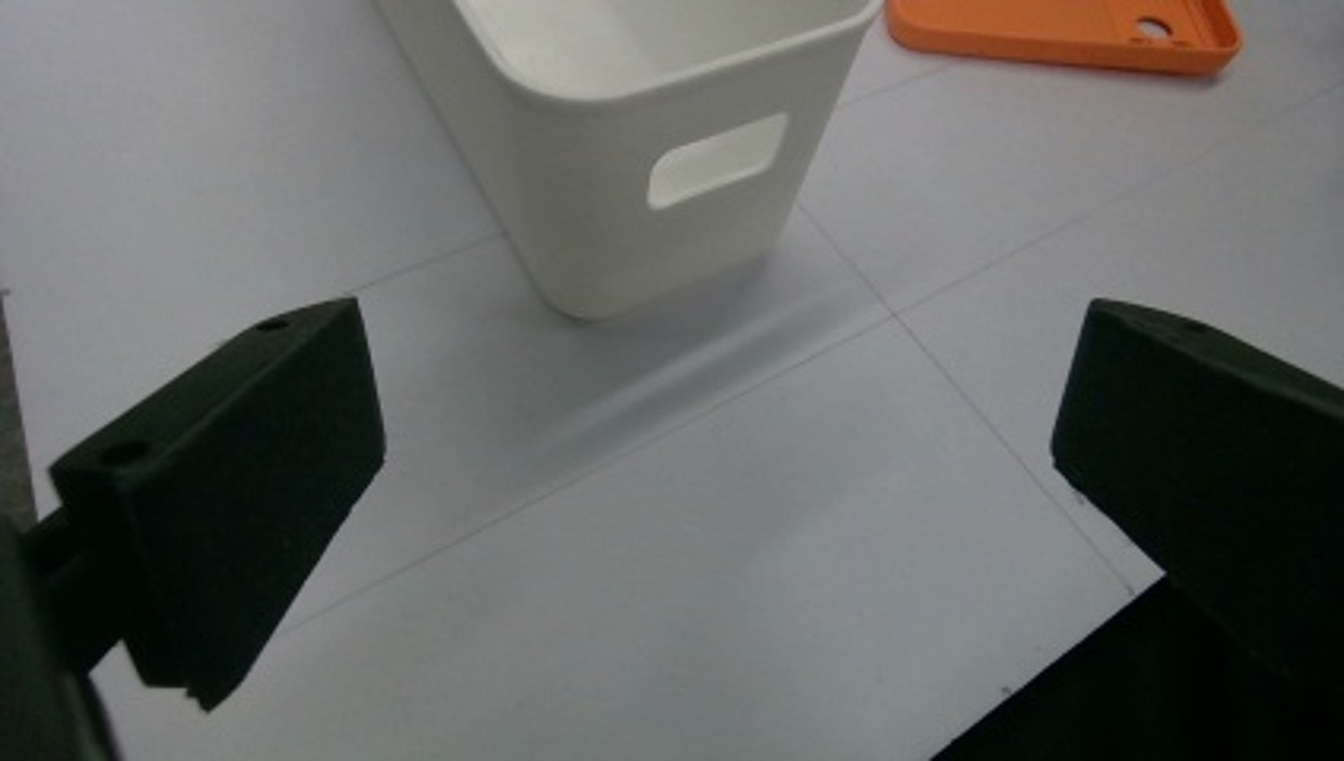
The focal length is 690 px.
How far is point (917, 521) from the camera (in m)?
0.195
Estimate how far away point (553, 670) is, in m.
0.168
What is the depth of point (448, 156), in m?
0.251
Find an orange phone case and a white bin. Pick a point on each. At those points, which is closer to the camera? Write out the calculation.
Orange phone case: pixel (1149, 36), depth ≈ 31.6 cm
White bin: pixel (635, 109), depth ≈ 14.2 cm
Comparison: 14.2 < 31.6
Closer to the camera: white bin
